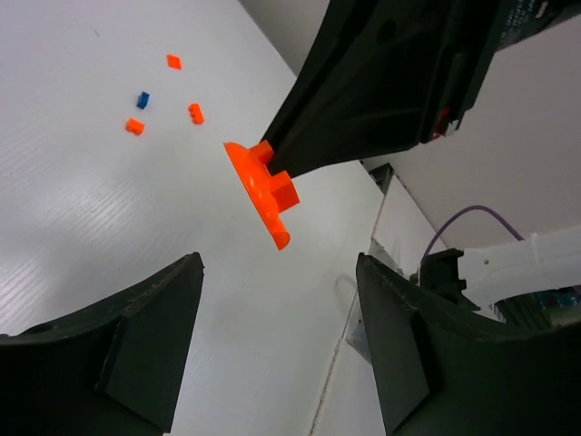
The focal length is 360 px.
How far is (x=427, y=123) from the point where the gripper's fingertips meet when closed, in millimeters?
102

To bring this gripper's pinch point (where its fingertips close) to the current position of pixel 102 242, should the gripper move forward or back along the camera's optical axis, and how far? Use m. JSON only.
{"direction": "forward", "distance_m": 0.174}

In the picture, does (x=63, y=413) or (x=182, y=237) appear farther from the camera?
(x=182, y=237)

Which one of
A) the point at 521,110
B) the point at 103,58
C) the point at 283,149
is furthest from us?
the point at 521,110

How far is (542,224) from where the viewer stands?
0.72m

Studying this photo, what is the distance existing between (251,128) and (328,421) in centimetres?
40.1

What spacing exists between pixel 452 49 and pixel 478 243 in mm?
769

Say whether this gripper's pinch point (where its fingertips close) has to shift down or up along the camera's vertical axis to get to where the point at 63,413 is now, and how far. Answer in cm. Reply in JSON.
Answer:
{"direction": "down", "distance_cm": 1.7}

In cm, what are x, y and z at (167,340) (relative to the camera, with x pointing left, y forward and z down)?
(3.9, 10.9, 3.7)

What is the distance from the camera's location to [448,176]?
2.409 feet

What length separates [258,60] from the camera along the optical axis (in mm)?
562

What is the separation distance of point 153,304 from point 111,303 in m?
0.01

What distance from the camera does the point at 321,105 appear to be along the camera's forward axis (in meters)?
0.16

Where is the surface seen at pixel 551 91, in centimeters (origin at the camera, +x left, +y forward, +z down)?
(-41.0, 56.1, -20.2)

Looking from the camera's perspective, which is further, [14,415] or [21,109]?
[21,109]

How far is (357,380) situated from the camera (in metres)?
0.50

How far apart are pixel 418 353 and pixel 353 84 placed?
0.378 ft

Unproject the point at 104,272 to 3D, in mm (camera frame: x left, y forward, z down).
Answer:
(170, 317, 48)

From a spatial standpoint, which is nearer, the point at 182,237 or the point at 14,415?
the point at 14,415

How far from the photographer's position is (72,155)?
1.069ft

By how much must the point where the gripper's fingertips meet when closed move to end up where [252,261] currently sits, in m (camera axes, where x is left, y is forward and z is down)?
(0.044, 0.290, 0.034)

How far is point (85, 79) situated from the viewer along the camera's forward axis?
0.36 m

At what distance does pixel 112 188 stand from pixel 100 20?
19.7cm

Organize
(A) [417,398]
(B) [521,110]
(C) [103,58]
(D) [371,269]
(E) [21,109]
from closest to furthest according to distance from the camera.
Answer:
1. (A) [417,398]
2. (D) [371,269]
3. (E) [21,109]
4. (C) [103,58]
5. (B) [521,110]

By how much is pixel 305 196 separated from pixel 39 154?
1.110ft

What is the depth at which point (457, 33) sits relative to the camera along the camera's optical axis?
14.5cm

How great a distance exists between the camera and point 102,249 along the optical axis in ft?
1.05
